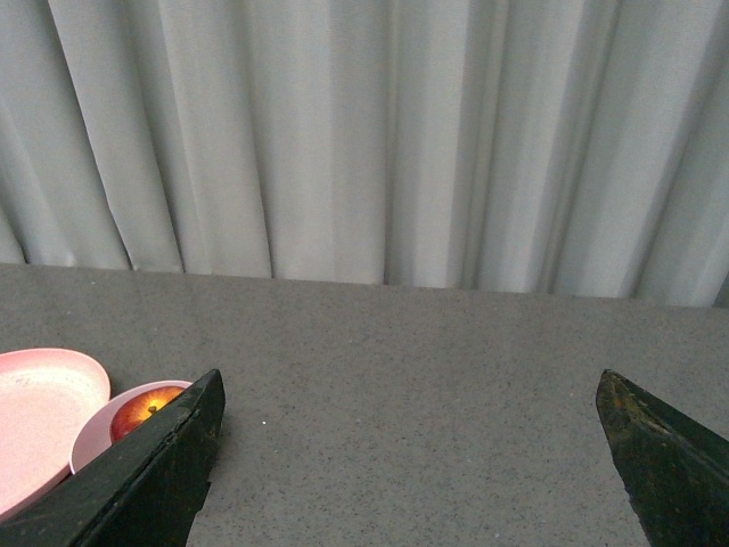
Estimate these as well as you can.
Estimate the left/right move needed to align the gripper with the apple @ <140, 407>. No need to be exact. 0.21 meters left
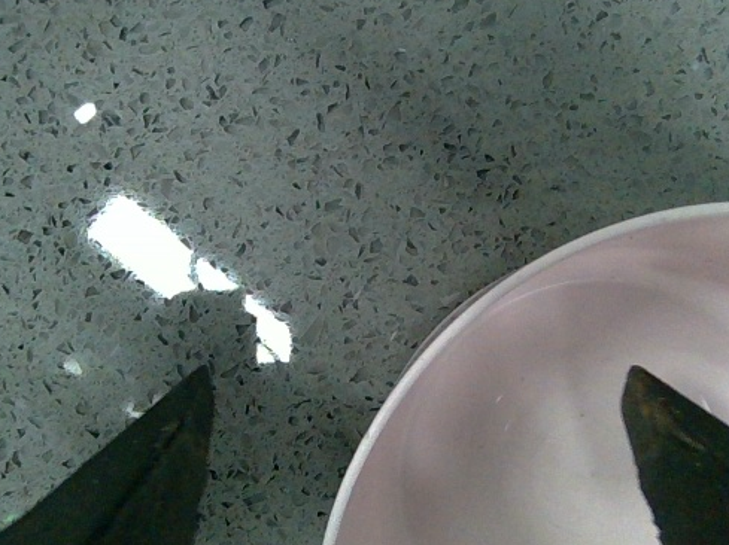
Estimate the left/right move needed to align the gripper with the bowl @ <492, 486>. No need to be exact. 0.02 meters right
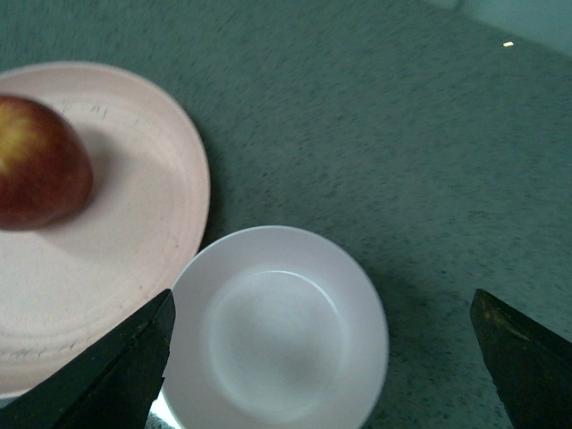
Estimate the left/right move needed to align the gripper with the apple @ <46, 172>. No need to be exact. 0.14 meters left
